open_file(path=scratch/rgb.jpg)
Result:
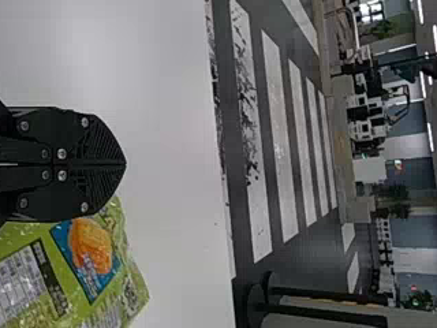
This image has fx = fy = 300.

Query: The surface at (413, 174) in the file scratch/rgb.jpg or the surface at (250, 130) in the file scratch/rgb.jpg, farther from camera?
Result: the surface at (413, 174) in the file scratch/rgb.jpg
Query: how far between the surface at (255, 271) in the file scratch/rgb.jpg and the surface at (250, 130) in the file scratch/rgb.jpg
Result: Best guess: 3.8 feet.
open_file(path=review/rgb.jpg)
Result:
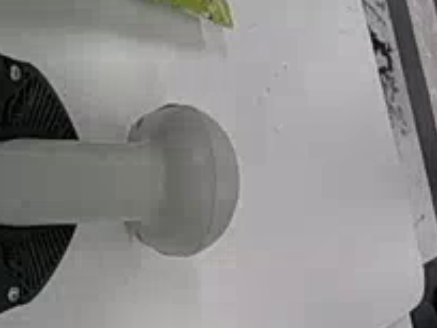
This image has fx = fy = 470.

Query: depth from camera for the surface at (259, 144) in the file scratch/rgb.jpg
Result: That's 8.9 feet.
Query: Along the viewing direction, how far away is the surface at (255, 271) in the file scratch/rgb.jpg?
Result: Somewhere near 7.8 feet.
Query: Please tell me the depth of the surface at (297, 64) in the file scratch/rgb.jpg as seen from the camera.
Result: The depth is 14.3 feet.
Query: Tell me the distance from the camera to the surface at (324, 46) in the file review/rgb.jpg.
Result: Somewhere near 1.5 feet.
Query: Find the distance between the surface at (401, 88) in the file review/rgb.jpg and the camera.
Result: Maybe 8.4 feet.
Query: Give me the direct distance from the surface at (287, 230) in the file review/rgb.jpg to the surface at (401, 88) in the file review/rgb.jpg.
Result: I'd say 8.1 feet.
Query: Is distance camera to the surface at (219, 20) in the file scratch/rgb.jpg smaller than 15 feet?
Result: Yes.
